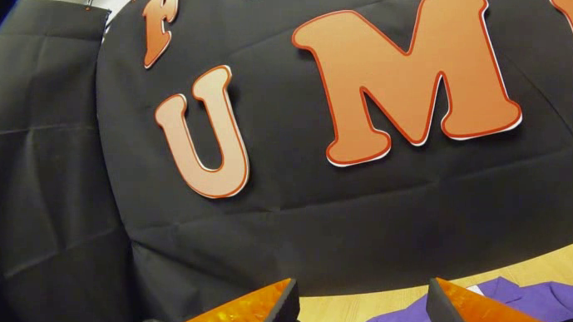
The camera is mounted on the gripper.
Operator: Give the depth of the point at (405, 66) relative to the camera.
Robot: 40.9 centimeters
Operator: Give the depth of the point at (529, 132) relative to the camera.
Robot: 34.1 centimeters
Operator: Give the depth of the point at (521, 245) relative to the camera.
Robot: 42.0 centimeters
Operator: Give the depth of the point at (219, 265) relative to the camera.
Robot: 77.5 centimeters
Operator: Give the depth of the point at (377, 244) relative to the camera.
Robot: 55.0 centimeters
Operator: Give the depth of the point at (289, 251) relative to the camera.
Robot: 64.9 centimeters
